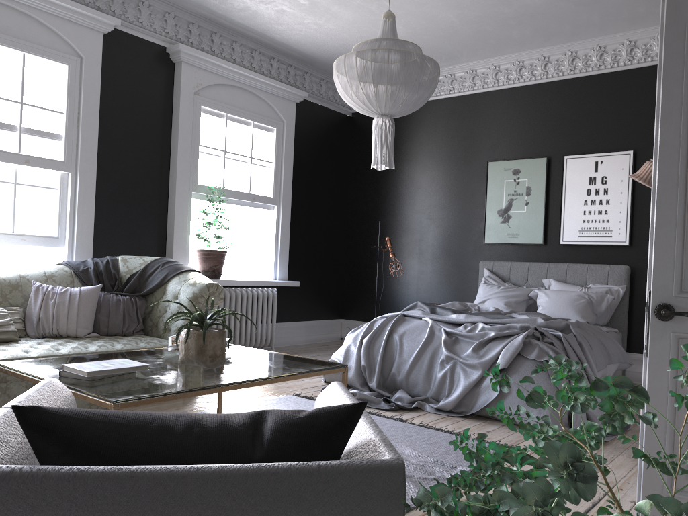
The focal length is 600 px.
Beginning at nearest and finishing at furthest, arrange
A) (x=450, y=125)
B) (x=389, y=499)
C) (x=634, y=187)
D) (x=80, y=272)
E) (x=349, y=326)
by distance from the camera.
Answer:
(x=389, y=499) < (x=80, y=272) < (x=634, y=187) < (x=450, y=125) < (x=349, y=326)

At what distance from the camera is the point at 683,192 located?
8.44 ft

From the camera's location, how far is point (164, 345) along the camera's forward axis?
15.8 ft

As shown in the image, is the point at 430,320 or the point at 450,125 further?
the point at 450,125

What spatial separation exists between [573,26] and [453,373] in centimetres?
428

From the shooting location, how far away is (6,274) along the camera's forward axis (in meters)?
4.86

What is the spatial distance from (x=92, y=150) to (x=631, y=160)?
226 inches

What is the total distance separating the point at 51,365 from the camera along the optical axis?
292 centimetres

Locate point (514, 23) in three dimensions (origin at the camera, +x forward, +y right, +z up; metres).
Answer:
(6.57, 1.89, 2.72)

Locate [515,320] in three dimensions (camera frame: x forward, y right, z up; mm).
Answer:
(5040, 1452, -425)

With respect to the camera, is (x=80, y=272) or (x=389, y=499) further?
(x=80, y=272)

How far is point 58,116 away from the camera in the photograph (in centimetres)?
561

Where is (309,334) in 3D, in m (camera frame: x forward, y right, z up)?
(8.59, -0.50, -0.94)

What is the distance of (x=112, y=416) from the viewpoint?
3.48 feet

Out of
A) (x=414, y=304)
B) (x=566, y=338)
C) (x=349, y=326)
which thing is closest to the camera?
(x=566, y=338)

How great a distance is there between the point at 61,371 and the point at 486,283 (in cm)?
542

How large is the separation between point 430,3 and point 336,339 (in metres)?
4.90

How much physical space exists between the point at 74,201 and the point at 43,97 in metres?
0.98

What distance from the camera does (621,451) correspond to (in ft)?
12.9

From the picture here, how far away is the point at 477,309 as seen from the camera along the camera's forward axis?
6330 mm

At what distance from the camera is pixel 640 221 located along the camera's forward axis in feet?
21.7

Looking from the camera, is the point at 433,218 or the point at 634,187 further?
the point at 433,218

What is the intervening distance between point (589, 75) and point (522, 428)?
6.73 meters
